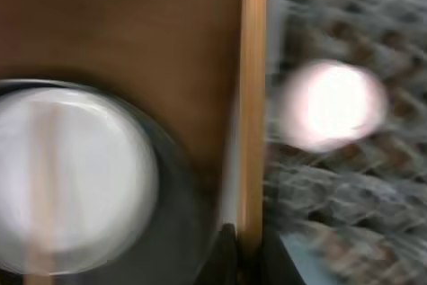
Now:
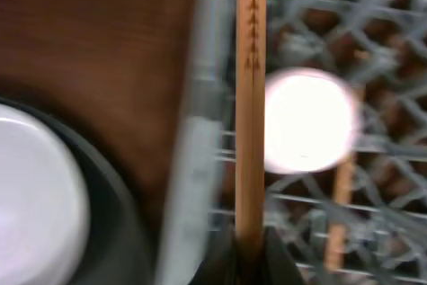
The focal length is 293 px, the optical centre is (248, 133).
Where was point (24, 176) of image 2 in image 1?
[102, 152]
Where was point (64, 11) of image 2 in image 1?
[134, 17]
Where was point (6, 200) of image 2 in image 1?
[87, 171]
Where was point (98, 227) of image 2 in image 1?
[163, 194]
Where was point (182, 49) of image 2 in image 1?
[231, 50]
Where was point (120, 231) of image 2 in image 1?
[182, 198]
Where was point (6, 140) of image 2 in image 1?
[87, 122]
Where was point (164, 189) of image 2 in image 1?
[217, 163]
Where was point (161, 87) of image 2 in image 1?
[214, 80]
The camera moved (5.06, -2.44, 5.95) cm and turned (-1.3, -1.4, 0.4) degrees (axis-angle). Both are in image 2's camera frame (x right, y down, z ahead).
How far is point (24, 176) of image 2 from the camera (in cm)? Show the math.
In image 1: (102, 152)
Lens distortion: small
With the camera's turn undone = (102, 152) rotated by (1.3, 1.4, -0.4) degrees = (111, 146)
Parallax in x = 111 − 24 = 87 px
Pixels from centre = 111 − 248 = -137 px
Depth = (focal length × move right − pixels from centre × move ahead) / parallax = (293 × 5.06 − (-137) × 5.95) / 87 = (1482.58 − (-815.15)) / 87 = 2297.73 / 87 = 26.4 cm
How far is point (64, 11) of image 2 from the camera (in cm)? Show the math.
In image 1: (134, 17)
Lens distortion: small
With the camera's turn undone = (134, 17) rotated by (1.3, 1.4, -0.4) degrees = (140, 11)
Parallax in x = 140 − 64 = 76 px
Pixels from centre = 140 − 248 = -108 px
Depth = (focal length × move right − pixels from centre × move ahead) / parallax = (293 × 5.06 − (-108) × 5.95) / 76 = (1482.58 − (-642.6)) / 76 = 2125.18 / 76 = 28.0 cm
